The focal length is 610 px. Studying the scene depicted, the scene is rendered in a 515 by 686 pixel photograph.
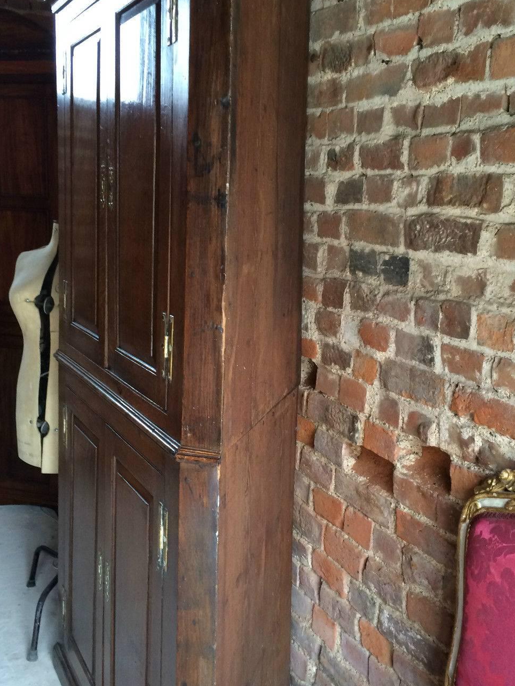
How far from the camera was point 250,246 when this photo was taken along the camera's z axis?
1342 mm

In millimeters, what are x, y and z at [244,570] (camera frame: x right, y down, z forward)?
(-30, 546, 1500)

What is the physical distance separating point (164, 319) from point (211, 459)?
321 mm

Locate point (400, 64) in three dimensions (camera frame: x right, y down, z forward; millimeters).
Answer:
(319, -623, 1326)

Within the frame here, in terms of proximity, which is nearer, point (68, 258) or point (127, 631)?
point (127, 631)

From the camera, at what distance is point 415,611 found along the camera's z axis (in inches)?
57.8

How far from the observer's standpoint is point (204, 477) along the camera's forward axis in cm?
132

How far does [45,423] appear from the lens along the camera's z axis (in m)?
2.35

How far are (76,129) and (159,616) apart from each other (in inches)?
55.1

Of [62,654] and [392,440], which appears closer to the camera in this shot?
[392,440]

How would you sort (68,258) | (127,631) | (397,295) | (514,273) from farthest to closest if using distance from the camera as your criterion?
(68,258) > (127,631) > (397,295) > (514,273)

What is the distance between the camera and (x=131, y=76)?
57.3 inches

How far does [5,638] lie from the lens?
8.26ft

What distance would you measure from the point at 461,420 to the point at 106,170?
1111mm

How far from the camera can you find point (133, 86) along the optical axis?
57.1 inches

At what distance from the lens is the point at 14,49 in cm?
288

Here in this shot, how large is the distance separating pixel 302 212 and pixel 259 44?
0.48 metres

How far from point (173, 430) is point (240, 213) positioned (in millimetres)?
494

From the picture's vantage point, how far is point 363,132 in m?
1.44

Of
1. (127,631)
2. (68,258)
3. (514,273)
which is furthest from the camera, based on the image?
(68,258)

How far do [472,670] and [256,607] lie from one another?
1.85 ft

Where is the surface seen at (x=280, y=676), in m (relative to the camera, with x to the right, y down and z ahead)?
(0.07, 0.96, 1.82)

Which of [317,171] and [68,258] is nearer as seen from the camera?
[317,171]
